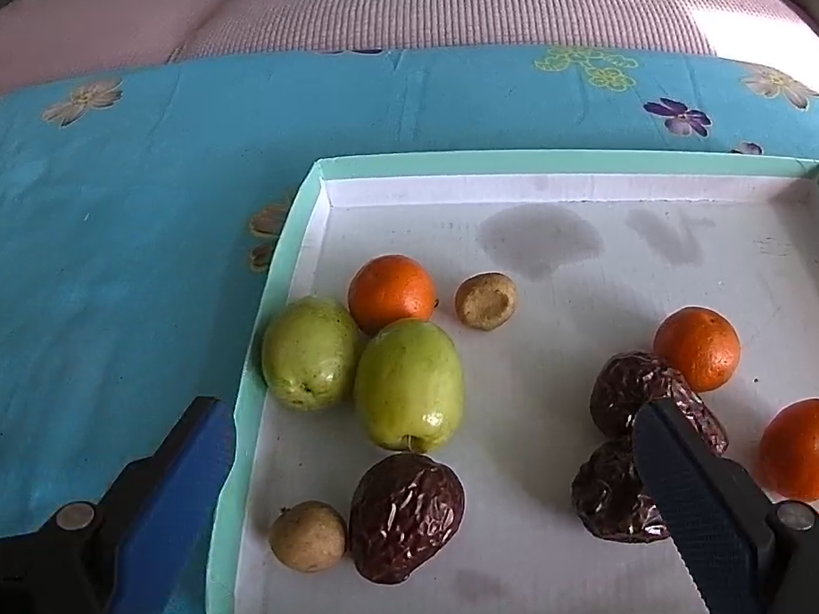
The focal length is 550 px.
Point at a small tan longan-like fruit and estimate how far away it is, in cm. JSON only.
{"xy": [484, 299], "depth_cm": 21.8}
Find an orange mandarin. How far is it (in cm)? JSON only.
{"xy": [391, 293], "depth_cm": 21.0}
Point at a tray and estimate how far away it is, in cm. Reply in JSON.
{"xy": [291, 249], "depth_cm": 24.1}
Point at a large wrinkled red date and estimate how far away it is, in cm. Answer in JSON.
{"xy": [407, 518], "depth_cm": 15.2}
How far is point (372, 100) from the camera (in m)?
0.367
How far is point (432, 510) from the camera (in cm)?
15.4
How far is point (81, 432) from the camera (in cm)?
20.0
